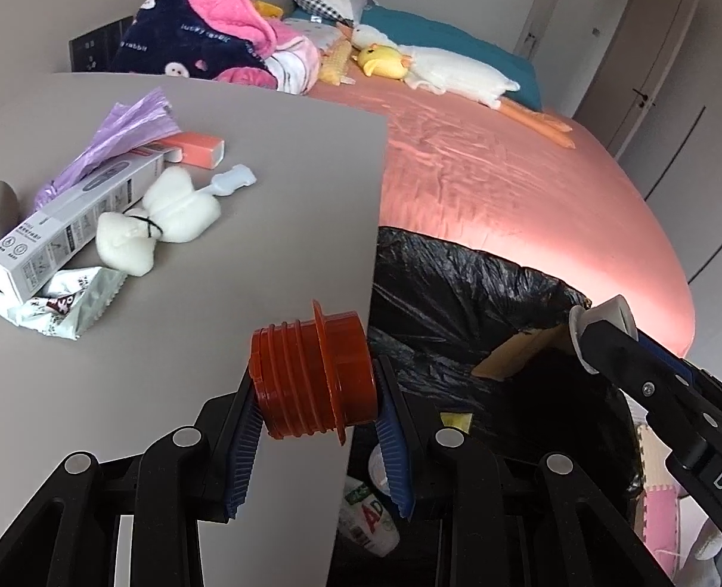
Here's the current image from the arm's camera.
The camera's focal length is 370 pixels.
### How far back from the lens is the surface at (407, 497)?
Its depth is about 6.9 centimetres.

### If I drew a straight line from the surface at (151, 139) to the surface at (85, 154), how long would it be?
It comes to 4.1 centimetres.

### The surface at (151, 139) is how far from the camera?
It's roughly 17.1 centimetres from the lens.

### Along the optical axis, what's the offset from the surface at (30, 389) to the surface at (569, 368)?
The surface at (569, 368) sits 30.4 centimetres further back.

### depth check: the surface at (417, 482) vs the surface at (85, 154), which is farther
The surface at (85, 154) is further.

